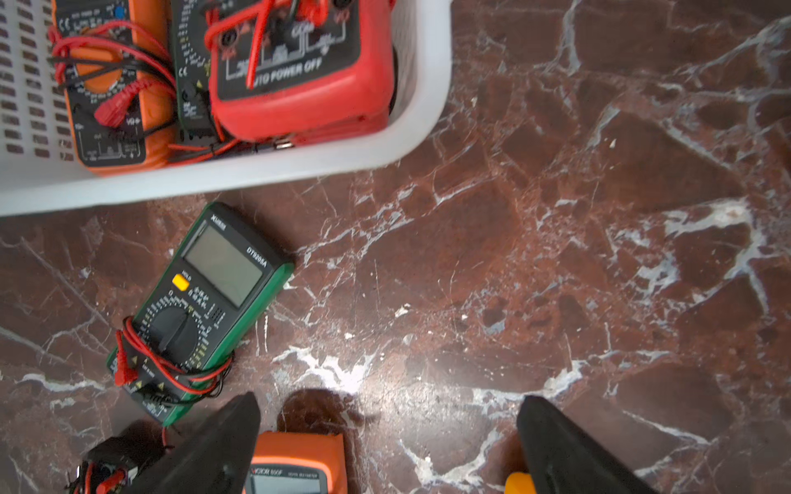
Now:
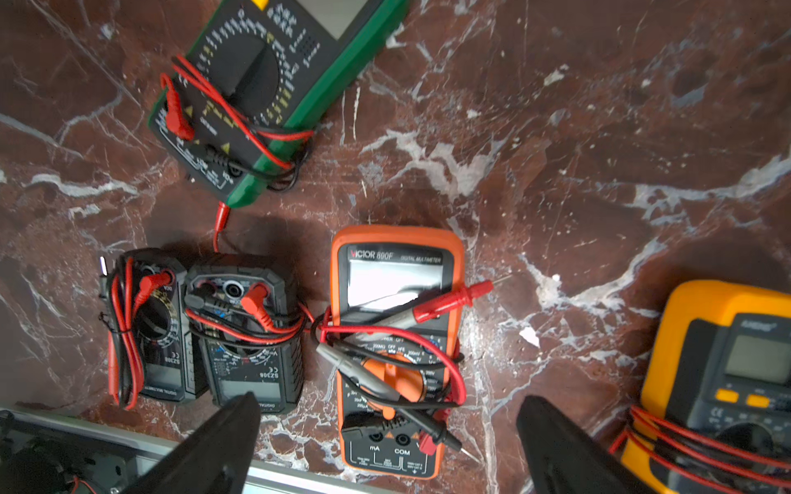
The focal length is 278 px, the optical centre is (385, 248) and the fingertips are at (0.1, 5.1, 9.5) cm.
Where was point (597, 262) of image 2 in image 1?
[456, 447]
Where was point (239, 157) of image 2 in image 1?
[171, 392]
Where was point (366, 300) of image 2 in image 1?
out of view
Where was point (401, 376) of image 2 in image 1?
out of view
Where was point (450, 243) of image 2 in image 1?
[322, 463]
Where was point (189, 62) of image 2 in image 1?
[133, 329]
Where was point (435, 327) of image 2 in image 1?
out of view
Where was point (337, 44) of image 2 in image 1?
[237, 311]
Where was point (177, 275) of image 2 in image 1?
[129, 471]
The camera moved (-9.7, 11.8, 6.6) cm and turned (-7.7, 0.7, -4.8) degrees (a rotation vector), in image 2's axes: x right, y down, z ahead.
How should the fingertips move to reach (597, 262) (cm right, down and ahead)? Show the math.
In image 1: (456, 447)
Lens distortion: small
Without the rotation = (456, 447) rotated by (7.7, -0.7, 4.8) degrees = (433, 399)
Disparity in x = 433 − 597 = -164 px
Pixels from centre = 433 − 385 = 48 px
Depth = (focal length × move right − pixels from centre × move ahead) ÷ disparity = (278 × (-9.7) − 48 × 6.6) ÷ (-164) = (-2696.6 − 316.8) ÷ (-164) = -3013.4 ÷ (-164) = 18.4 cm
Right of the camera = (x − centre x) × depth ÷ focal length = (597 − 385) × 18.4 ÷ 278 = 14.0 cm
Down from the camera = (y − centre y) × depth ÷ focal length = (262 − 248) × 18.4 ÷ 278 = 0.9 cm
Offset = (right, down, depth) − fingertips = (14.0, 0.9, 18.4) − (0.1, 5.1, 9.5) = (13.9, -4.2, 8.9) cm
Would the fingertips close on that exact spot? no
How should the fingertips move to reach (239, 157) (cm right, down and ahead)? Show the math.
In image 1: (171, 392)
Lens distortion: small, but non-square pixels can throw off triangulation
Depth ≈ 17.4 cm
Right of the camera ≈ -9.1 cm
Down from the camera ≈ -5.3 cm
Offset = (right, down, depth) − fingertips = (-9.1, -5.3, 17.4) − (0.1, 5.1, 9.5) = (-9.2, -10.4, 7.9) cm
Would the fingertips close on that exact spot? no
